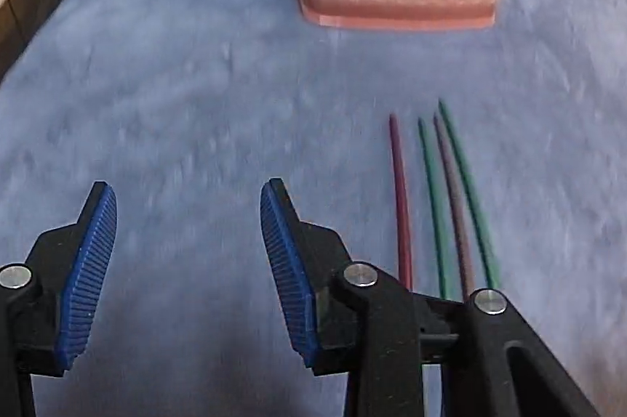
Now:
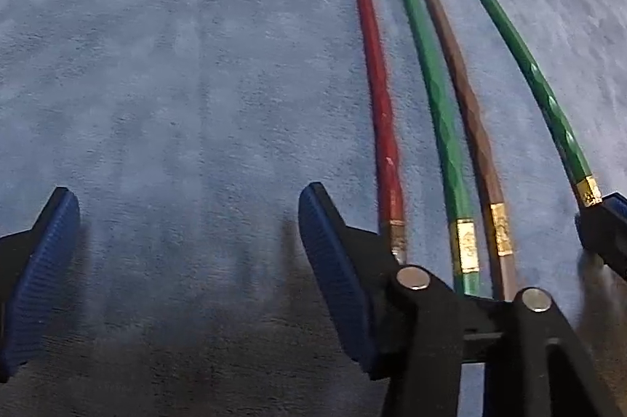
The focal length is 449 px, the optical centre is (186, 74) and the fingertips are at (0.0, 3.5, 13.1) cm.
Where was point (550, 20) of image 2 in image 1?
[558, 239]
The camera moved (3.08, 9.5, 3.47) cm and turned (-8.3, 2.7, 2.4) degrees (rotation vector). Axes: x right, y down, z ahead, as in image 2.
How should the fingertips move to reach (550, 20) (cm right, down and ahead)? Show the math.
In image 1: (558, 239)
Lens distortion: too large to triangulate
Depth ≈ 18.4 cm
Right of the camera ≈ 20.0 cm
Down from the camera ≈ -2.9 cm
From the fingertips = (right, down, depth) − fingertips = (20.0, -2.9, 18.4) − (0.0, 3.5, 13.1) = (20.0, -6.4, 5.3) cm
Would closing now pinch that exact spot? no
